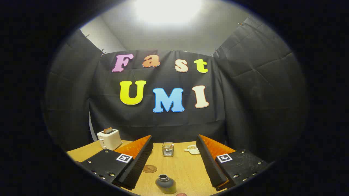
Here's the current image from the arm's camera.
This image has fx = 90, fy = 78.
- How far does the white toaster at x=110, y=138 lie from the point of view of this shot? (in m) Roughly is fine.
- It's 0.50 m away.
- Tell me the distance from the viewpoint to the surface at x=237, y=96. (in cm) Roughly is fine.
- It's 73 cm away.
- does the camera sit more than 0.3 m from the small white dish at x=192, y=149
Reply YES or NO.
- YES
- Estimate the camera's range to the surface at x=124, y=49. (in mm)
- Roughly 1930 mm.
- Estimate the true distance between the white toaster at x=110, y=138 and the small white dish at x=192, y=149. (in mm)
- About 655 mm, straight-line.
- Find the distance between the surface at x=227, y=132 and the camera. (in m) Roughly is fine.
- Maybe 0.80 m.
